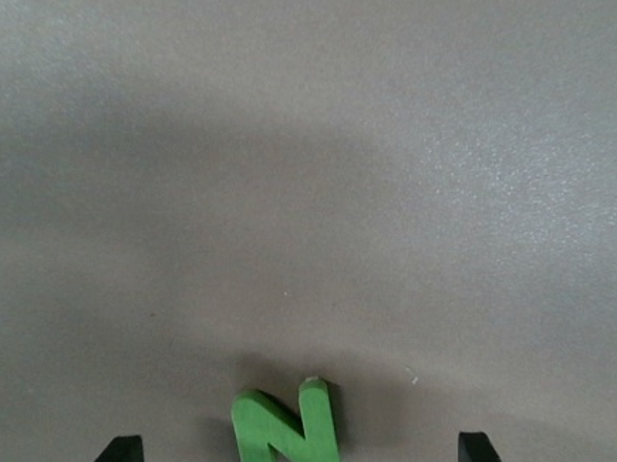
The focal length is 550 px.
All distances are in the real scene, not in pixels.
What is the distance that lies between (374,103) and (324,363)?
0.260 feet

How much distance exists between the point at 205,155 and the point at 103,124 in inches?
1.20

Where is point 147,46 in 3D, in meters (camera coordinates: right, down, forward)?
(-0.045, -0.052, 0.159)

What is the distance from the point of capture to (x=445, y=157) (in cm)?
16.0

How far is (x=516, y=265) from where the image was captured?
16.3cm

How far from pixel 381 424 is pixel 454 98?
101 mm

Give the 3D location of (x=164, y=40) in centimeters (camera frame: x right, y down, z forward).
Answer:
(-4.1, -5.4, 15.8)

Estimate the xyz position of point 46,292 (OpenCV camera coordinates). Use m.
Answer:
(-0.078, 0.018, 0.167)

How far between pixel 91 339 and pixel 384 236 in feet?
0.31

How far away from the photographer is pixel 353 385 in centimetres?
16.8

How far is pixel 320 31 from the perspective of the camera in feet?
0.52

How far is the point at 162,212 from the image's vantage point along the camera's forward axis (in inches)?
6.44

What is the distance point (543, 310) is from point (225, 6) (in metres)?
0.13

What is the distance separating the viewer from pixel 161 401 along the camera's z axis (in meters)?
0.17

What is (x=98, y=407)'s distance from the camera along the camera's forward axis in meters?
0.17

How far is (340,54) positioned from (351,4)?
0.01 m

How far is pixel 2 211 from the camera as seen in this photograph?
6.48 inches

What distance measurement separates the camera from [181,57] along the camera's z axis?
0.16 meters
